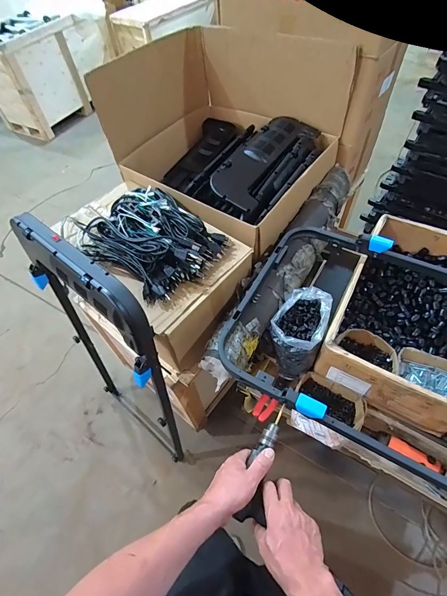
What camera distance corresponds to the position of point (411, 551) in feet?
3.885

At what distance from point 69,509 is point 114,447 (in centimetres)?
29.1

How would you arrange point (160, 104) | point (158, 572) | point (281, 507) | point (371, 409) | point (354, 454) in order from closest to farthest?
point (158, 572) → point (281, 507) → point (354, 454) → point (371, 409) → point (160, 104)

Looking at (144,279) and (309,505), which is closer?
(144,279)

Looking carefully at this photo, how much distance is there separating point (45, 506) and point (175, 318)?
1235mm

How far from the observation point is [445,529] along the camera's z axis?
48.62 inches

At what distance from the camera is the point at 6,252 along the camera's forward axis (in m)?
2.256

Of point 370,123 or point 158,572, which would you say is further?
point 370,123

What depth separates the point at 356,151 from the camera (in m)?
1.172

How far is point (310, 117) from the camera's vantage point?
109.6 centimetres

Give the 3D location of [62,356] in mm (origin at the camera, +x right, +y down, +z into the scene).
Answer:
(-906, 328, 1752)

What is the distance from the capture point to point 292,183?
0.965m

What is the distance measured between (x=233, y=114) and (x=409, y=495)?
167.3 centimetres

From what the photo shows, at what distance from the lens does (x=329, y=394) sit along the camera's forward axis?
856 millimetres

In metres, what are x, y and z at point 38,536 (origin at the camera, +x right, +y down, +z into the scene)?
(-0.767, 0.985, 1.291)

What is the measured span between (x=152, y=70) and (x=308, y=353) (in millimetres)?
1014

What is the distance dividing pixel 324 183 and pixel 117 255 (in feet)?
2.420

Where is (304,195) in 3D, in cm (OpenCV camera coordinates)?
(27.2, -34.1, 104.3)

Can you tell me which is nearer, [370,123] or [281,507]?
[281,507]

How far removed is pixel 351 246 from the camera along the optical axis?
0.865 m

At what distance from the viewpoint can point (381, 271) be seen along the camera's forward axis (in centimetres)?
100.4

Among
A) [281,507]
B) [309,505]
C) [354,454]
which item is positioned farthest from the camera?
[309,505]

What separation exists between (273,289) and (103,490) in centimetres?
124.4
